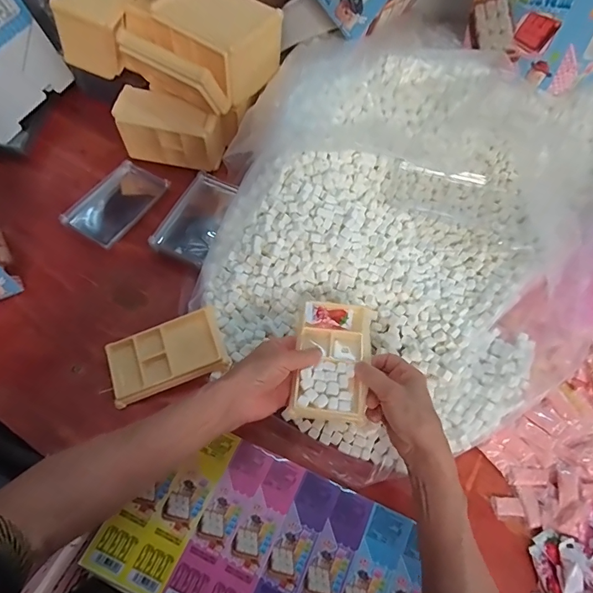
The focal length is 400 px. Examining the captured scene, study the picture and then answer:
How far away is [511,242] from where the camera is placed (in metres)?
0.57

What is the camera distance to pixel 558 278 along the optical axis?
19.81 inches

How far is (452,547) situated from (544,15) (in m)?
0.63

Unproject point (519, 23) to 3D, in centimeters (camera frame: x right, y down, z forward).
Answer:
(29.4, -35.7, 55.5)

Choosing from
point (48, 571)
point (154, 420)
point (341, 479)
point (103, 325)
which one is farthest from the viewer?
point (48, 571)

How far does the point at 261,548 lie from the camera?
0.39 meters

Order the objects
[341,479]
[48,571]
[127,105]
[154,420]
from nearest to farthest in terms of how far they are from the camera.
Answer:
[154,420] → [341,479] → [127,105] → [48,571]

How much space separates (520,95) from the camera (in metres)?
0.58

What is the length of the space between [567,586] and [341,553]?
23.1cm

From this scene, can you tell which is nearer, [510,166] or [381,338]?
[381,338]

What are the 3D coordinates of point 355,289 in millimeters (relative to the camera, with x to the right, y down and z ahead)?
(76, -7, 518)

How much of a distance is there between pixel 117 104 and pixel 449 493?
0.62 meters

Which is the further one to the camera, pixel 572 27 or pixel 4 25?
pixel 4 25

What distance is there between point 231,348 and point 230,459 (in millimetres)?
128

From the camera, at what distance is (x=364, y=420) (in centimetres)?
39.4

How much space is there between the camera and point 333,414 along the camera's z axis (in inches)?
15.77

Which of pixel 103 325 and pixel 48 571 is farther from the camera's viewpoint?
pixel 48 571

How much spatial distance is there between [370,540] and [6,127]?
2.457 feet

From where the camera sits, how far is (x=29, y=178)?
1.997ft

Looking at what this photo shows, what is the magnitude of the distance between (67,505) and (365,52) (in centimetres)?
63.4

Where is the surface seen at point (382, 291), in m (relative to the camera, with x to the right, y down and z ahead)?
(0.112, -0.005, 0.523)

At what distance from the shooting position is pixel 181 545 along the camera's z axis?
38.7 centimetres

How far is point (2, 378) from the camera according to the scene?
46.5cm
